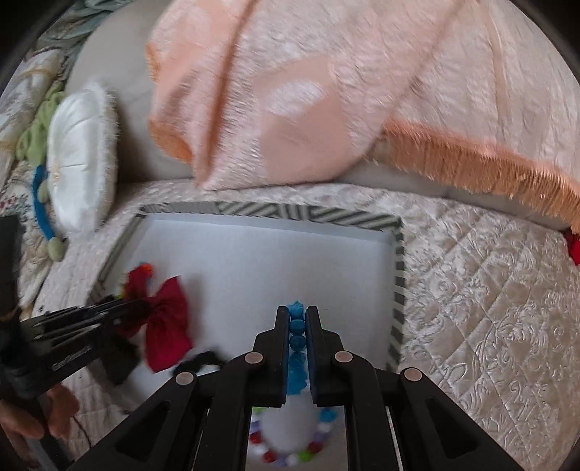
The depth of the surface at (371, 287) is 6.9 in.
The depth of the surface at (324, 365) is 2.8 in.
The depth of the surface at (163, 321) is 6.2 in.
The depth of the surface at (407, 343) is 5.8 in.
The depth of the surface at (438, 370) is 5.0 in.
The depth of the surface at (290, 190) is 10.5 in.
